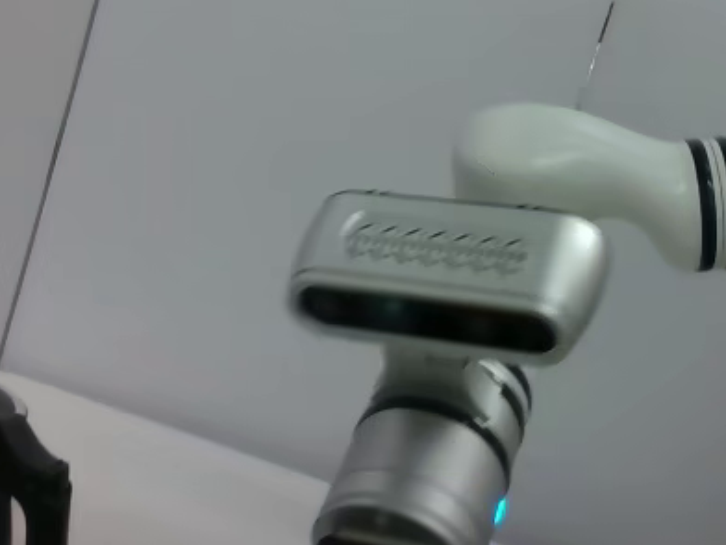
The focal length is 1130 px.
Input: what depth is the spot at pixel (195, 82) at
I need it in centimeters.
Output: 89.1 centimeters
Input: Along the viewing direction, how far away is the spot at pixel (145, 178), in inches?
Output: 35.7 inches
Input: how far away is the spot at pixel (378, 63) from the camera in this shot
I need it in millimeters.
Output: 876 millimeters
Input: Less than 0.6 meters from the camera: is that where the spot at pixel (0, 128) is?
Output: no
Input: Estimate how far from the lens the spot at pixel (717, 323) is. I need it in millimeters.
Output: 882 millimeters
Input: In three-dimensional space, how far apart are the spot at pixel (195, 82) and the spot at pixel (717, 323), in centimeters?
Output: 44.8 centimeters
